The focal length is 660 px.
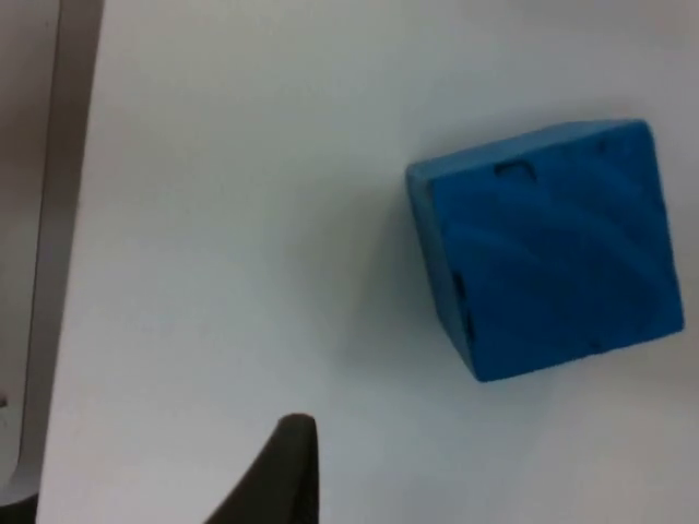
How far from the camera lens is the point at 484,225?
0.139 metres

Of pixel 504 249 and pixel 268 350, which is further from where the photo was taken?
pixel 268 350

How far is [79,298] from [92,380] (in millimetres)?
25

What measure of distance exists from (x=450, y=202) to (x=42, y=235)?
0.360 metres

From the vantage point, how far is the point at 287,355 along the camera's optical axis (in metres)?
0.196

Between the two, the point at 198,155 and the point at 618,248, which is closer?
the point at 618,248

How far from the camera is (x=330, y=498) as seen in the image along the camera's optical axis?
205mm

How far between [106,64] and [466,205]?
0.344 ft

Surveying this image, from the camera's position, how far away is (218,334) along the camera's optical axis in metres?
0.194

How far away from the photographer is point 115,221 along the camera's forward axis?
186 mm

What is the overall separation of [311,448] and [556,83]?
0.129m

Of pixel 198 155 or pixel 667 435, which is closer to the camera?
pixel 198 155

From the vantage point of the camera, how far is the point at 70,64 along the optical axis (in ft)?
1.344

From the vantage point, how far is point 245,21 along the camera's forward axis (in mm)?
176

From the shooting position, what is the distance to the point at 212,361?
196 millimetres

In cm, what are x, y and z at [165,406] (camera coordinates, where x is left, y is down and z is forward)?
(5.4, 3.7, 19.8)

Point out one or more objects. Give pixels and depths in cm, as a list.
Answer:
- blue block [552, 246]: 14.0 cm
- counter [220, 218]: 18.7 cm

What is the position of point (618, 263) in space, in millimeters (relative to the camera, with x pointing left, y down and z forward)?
(-57, -4, 142)
